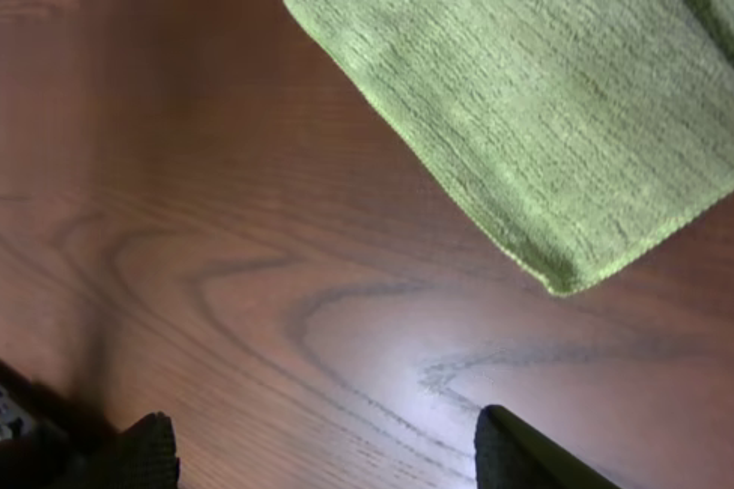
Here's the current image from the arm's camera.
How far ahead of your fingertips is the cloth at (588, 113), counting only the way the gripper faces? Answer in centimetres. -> 12.0 centimetres
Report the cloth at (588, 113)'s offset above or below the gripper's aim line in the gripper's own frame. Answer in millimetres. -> 48 millimetres up
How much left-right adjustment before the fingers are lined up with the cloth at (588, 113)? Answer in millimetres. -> 102 millimetres right
